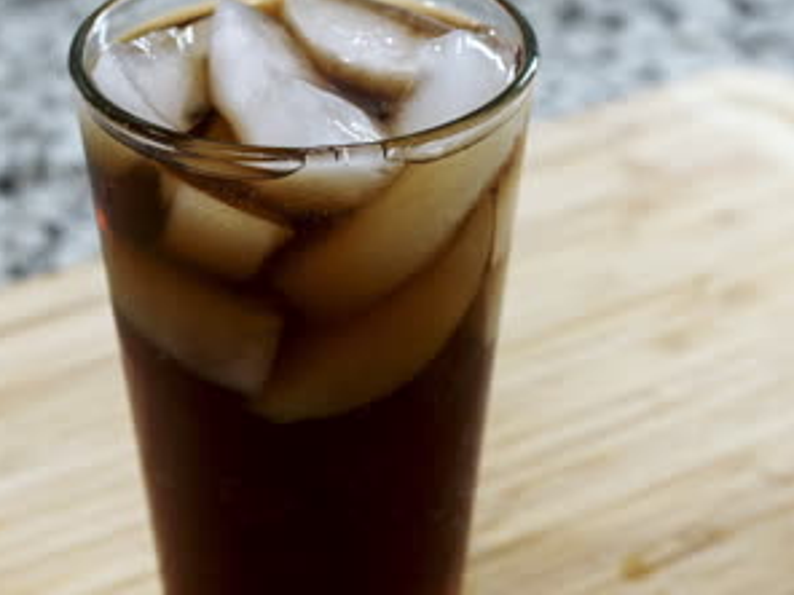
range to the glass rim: 35.3 centimeters
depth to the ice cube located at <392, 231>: 37.2 centimeters
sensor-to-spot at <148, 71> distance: 39.4 centimeters
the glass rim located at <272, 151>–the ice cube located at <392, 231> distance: 3.2 centimeters
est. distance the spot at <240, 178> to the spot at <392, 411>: 6.6 centimeters
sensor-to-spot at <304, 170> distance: 35.6 centimeters
